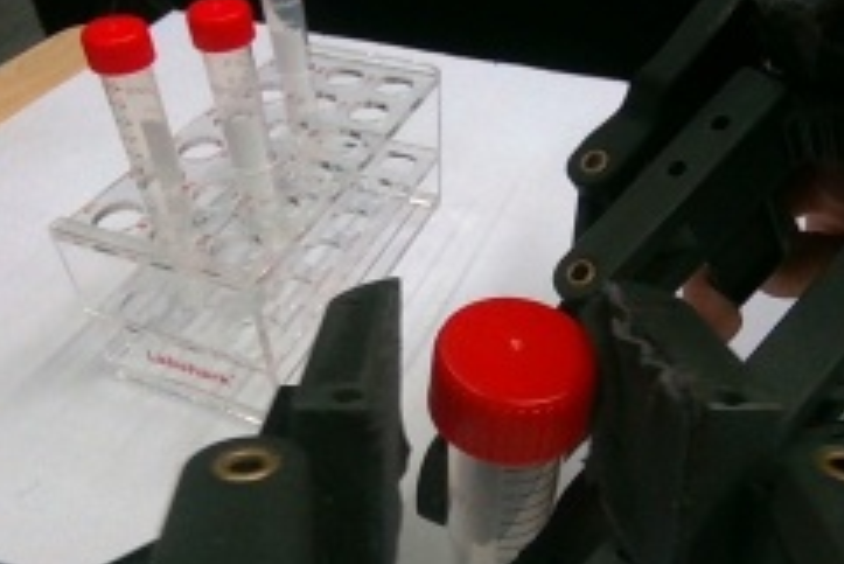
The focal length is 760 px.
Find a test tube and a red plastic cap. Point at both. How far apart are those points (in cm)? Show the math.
Test tube: at (113, 36), depth: about 23.3 cm
Red plastic cap: at (222, 15), depth: about 24.2 cm
Offset in the image plane: about 3.3 cm
Depth offset = 24.2 - 23.3 = 0.9 cm
Distance = sqrt(offset in the image plane^2 + depth offset^2) = sqrt(3.3^2 + 0.9^2) = 3.4 cm
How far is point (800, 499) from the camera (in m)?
0.07
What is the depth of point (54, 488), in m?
0.26
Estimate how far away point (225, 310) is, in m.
0.30
